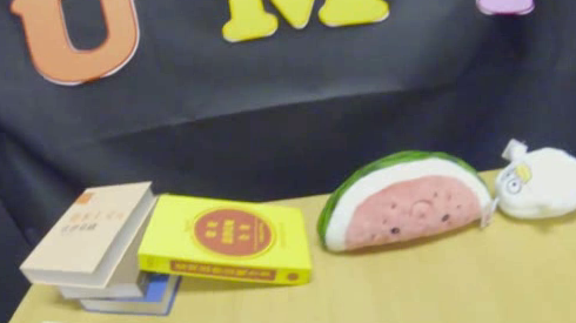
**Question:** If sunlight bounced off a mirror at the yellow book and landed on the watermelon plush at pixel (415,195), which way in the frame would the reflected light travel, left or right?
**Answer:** Right

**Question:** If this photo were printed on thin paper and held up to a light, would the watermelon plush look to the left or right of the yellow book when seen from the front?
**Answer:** Right

